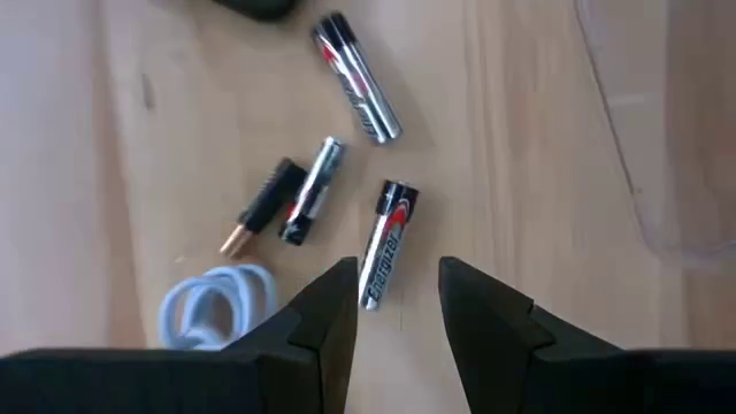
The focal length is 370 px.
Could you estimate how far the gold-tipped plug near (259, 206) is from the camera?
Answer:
14.0 cm or so.
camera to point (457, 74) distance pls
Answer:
14.9 cm or so.
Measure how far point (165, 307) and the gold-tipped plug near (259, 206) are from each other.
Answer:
5.0 cm or so.
